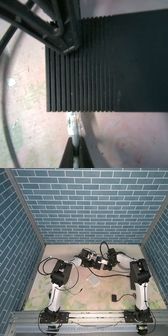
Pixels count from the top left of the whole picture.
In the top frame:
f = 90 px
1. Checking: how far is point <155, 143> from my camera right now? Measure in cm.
About 9.4 cm from the camera.
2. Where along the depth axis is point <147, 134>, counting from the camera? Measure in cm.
9.4 cm or so.
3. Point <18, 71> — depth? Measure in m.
The camera is 0.100 m from point <18, 71>.
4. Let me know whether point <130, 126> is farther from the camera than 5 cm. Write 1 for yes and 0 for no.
1
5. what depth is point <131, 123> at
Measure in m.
The camera is 0.095 m from point <131, 123>.
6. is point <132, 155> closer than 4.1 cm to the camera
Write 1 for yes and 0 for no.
0
